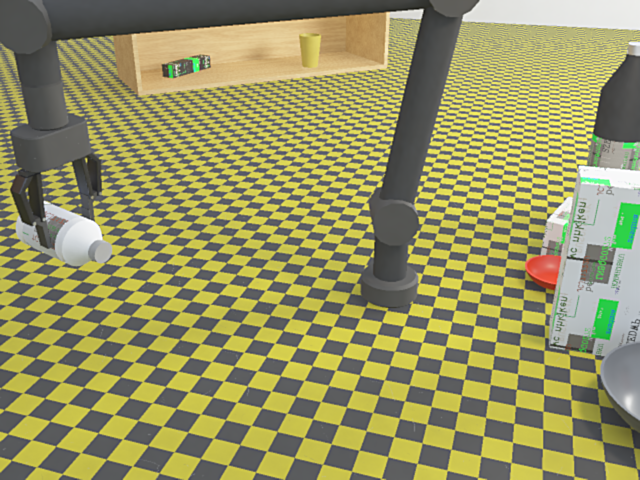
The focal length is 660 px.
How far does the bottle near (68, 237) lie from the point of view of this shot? Estimated at 88.9 cm.
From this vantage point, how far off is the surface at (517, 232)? About 116.9 cm from the camera.
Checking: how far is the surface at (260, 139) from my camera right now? I'd estimate 163.8 cm.
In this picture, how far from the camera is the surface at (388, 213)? It's 88.2 cm away.
